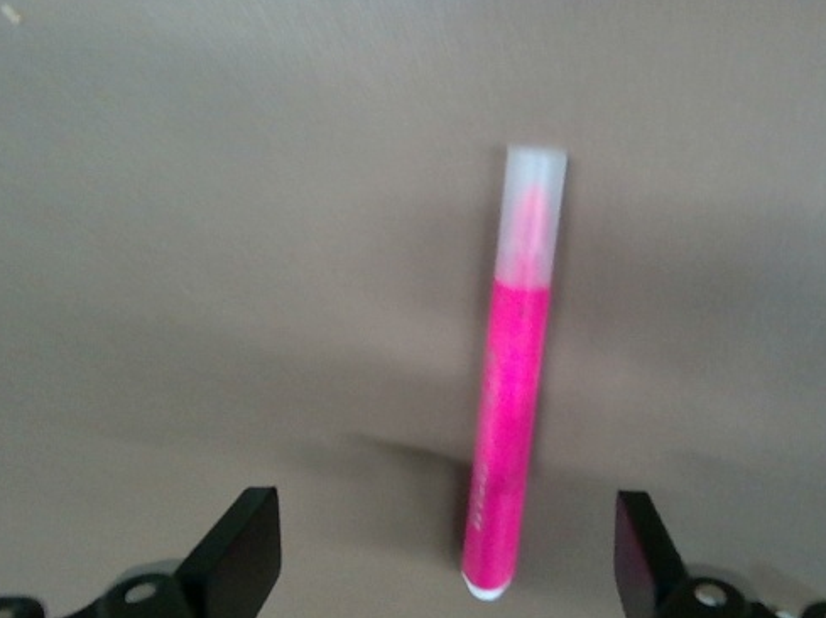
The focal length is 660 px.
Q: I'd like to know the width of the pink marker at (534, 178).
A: 0.015m.
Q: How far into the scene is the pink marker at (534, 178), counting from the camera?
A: 0.172m.
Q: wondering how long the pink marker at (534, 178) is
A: 0.133m.
